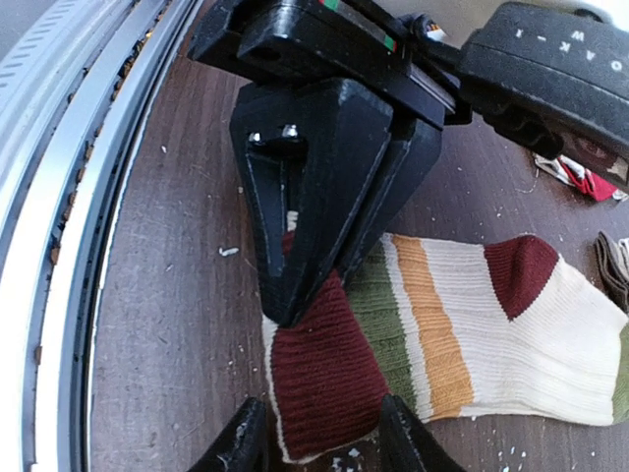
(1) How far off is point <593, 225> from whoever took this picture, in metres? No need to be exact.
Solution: That's 0.23m.
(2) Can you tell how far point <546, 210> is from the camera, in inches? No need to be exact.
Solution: I'd say 9in.
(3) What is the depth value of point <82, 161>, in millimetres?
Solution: 137mm.
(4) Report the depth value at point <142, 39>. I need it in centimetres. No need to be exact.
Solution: That's 19cm.
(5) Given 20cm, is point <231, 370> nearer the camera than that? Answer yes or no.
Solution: yes
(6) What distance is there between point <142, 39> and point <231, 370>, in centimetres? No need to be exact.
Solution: My estimate is 22cm.
